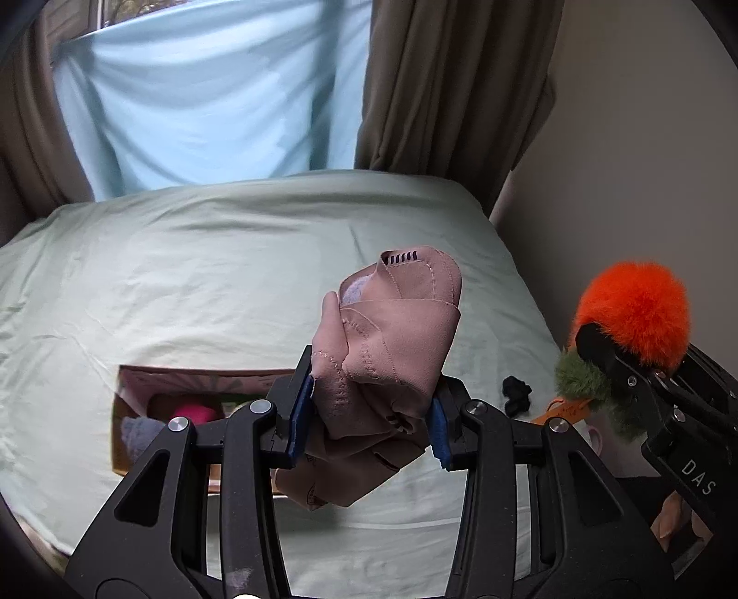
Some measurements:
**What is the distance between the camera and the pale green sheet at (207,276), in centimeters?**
Around 53.6 cm.

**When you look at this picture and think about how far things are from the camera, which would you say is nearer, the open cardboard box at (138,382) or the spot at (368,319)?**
That's the spot at (368,319).

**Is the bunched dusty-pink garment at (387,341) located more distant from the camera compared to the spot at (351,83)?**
No.

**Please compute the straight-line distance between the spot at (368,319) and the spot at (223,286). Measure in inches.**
Close to 20.7 in.

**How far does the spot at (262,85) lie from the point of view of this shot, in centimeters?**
The camera is 67.0 cm from the spot at (262,85).

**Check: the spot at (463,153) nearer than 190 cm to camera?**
Yes.

